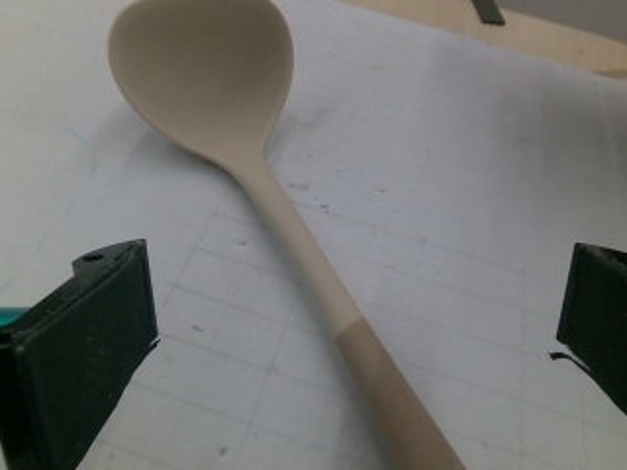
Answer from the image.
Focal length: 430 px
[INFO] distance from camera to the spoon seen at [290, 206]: 0.20 m
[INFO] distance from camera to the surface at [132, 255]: 0.08 m
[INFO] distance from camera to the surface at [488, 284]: 0.19 m
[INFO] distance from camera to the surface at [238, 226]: 0.20 m
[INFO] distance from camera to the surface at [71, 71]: 0.24 m
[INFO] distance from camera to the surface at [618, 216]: 0.23 m
